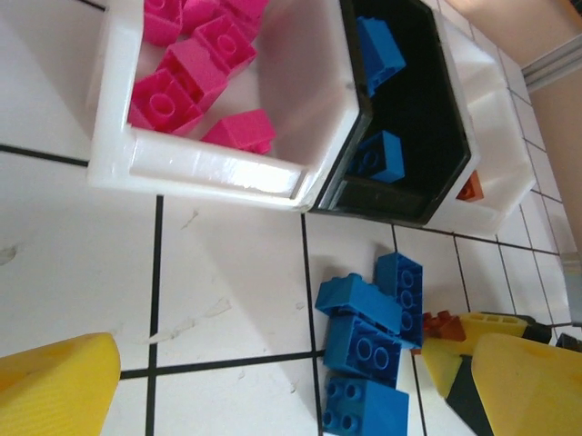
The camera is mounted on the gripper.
If someone viewed this photo upside down, would the magenta brick at [247, 132] look higher than the square blue plastic brick at [365, 408] to them?
no
For a viewer looking at a mirror reflection of this photo, which item sits on the left-hand side, the square blue plastic brick at [365, 408] or the magenta brick at [247, 132]?
the square blue plastic brick
If the magenta brick at [247, 132] and the square blue plastic brick at [365, 408] swapped places, would the magenta brick at [247, 132] end up farther right in the picture?
yes
